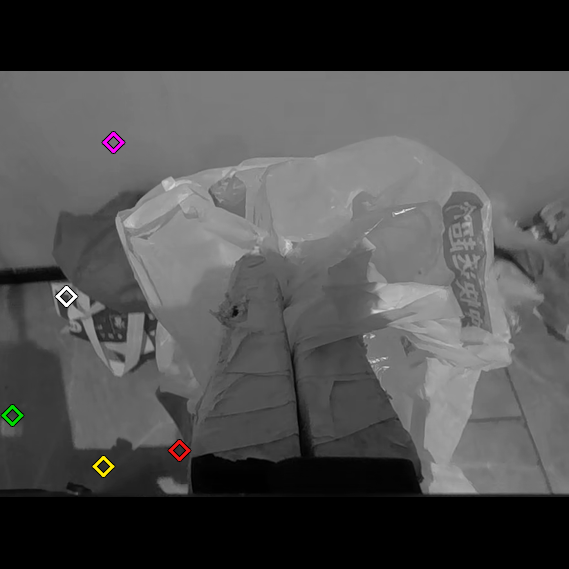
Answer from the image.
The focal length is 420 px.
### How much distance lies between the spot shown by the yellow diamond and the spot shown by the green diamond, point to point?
I get 0.211 metres.

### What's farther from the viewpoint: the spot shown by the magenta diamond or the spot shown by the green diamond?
The spot shown by the green diamond is further away.

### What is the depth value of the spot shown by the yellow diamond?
Somewhere near 0.700 metres.

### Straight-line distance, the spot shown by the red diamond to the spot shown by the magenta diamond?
roughly 0.525 metres

